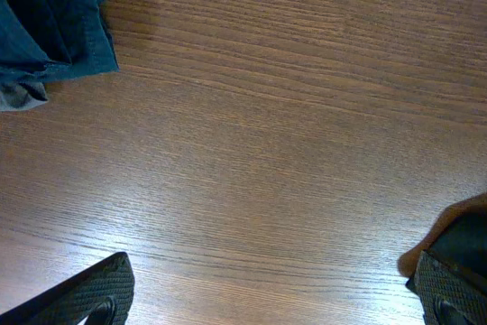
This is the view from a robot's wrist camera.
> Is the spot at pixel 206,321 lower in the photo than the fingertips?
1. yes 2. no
1
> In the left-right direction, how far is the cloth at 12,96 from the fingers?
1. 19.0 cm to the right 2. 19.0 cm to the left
2
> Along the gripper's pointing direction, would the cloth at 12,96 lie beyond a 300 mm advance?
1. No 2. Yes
1
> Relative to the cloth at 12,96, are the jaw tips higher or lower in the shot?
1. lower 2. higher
1
